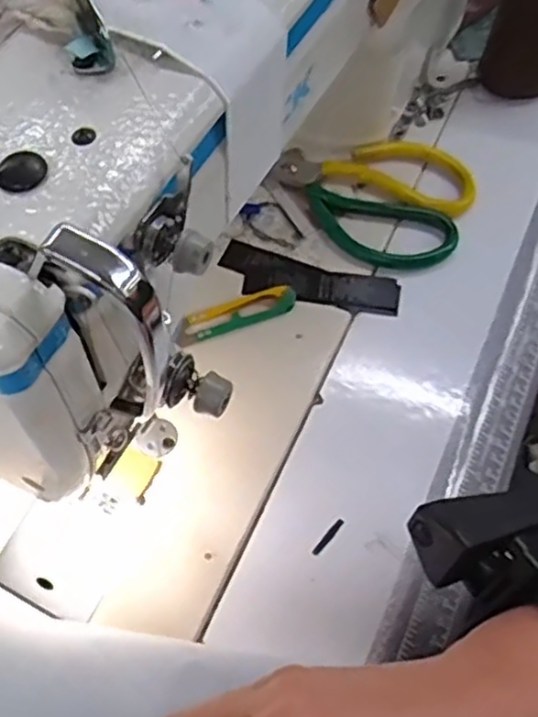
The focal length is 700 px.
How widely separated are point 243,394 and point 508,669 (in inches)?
7.88

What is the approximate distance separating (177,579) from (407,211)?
28.9 cm

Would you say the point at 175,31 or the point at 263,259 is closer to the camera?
the point at 175,31

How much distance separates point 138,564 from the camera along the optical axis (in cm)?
37.7

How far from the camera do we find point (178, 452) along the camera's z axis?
40.6cm

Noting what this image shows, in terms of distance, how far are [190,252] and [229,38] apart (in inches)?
3.38

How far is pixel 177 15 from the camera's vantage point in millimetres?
243

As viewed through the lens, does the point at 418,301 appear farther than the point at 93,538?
Yes

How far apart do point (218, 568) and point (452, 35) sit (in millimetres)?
464

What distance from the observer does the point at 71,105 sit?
229 mm

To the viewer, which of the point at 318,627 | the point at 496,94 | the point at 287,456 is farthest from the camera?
the point at 496,94

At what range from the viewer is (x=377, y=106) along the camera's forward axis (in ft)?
1.648

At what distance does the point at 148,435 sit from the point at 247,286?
0.124m

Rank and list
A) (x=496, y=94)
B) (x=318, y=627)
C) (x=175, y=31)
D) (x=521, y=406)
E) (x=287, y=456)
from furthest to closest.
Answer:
1. (x=496, y=94)
2. (x=521, y=406)
3. (x=287, y=456)
4. (x=318, y=627)
5. (x=175, y=31)

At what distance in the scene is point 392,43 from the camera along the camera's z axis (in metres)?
0.436

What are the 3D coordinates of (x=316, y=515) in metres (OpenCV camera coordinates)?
(0.024, 0.087, 0.398)

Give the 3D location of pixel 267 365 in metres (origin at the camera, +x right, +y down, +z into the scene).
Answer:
(-0.003, 0.004, 0.441)

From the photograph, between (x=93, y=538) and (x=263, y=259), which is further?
(x=263, y=259)

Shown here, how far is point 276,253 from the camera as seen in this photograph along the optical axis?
0.486 meters

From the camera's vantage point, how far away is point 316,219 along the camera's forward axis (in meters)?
0.499

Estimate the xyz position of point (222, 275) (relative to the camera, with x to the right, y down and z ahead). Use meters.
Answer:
(-0.034, -0.056, 0.476)

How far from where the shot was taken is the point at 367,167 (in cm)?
50.6

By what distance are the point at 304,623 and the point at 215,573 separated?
0.167 ft
